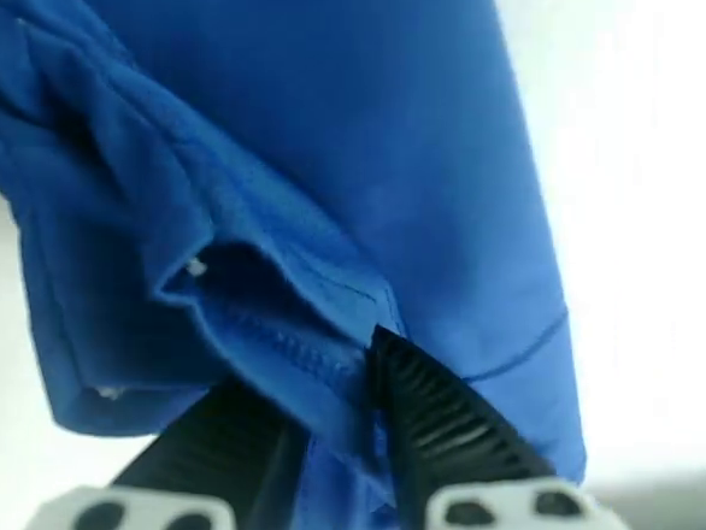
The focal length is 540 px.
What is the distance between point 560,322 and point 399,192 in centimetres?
5.6

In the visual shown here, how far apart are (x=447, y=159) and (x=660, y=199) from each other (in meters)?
0.053

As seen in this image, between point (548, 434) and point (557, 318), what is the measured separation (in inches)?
1.50

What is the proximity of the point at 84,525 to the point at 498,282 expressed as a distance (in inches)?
3.96

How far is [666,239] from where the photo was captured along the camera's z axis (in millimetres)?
132

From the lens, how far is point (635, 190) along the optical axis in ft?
0.418

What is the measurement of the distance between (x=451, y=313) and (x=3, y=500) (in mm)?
167

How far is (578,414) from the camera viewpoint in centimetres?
15.6

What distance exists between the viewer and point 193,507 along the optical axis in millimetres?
73

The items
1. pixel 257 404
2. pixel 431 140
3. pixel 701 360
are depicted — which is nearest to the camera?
pixel 257 404

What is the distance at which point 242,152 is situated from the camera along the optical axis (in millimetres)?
128

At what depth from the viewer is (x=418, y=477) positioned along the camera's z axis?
83mm

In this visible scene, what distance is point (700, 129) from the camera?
0.394 feet

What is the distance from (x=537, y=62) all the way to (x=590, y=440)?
111 millimetres

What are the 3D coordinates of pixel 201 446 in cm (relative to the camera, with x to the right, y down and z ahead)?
(-2.5, 3.0, 9.1)

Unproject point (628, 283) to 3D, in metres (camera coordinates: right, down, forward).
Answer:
(0.071, 0.005, 0.138)

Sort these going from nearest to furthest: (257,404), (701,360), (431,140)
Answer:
(257,404) < (431,140) < (701,360)

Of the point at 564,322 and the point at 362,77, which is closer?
the point at 362,77

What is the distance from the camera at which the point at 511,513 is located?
72 mm

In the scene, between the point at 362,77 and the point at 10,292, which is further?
the point at 10,292

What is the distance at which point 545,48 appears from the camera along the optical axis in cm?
11.5

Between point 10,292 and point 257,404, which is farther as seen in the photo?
point 10,292

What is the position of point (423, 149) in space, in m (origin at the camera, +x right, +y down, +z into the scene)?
(0.016, -0.026, 0.124)
